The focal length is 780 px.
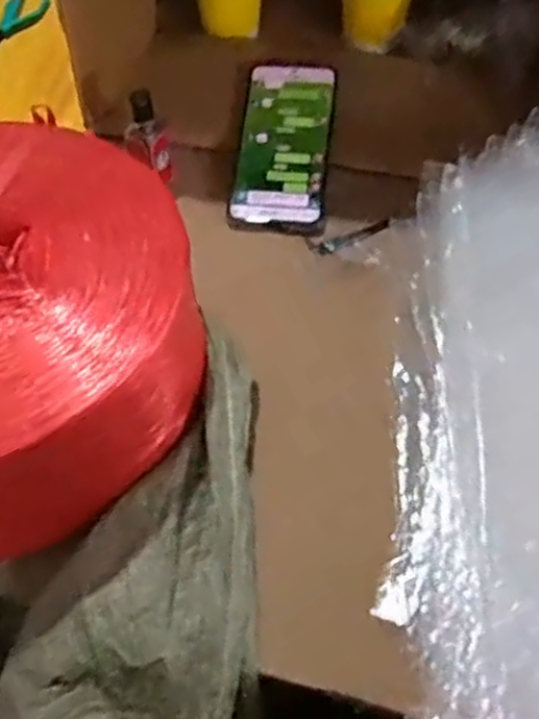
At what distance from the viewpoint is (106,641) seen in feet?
1.435

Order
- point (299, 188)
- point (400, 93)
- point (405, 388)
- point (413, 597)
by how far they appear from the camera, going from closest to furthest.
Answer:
point (413, 597) → point (405, 388) → point (299, 188) → point (400, 93)

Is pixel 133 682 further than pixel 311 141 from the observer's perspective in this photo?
No

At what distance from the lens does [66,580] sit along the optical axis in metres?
0.458

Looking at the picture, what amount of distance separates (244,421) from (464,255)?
0.183 meters

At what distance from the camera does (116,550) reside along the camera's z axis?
46.0 centimetres

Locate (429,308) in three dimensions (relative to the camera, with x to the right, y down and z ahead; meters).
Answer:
(0.102, -0.033, 0.506)

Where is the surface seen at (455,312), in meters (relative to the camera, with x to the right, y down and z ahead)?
(0.118, -0.031, 0.508)

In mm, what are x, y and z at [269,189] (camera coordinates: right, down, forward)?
(0, -140, 636)

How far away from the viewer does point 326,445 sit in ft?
1.974

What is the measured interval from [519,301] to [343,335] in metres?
0.124

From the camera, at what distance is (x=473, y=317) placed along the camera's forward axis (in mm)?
508

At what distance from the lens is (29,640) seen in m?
0.454

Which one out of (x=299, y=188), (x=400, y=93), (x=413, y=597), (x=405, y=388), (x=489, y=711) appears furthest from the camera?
(x=400, y=93)

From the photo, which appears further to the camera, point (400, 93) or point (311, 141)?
point (400, 93)

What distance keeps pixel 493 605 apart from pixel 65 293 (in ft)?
0.932

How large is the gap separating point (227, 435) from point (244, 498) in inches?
1.58

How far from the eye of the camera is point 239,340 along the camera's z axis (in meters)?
0.613

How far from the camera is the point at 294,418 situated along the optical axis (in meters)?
0.609

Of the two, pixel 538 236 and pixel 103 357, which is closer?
pixel 103 357

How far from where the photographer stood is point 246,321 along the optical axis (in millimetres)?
608

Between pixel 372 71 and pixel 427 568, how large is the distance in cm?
49.1

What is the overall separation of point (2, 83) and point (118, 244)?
418mm
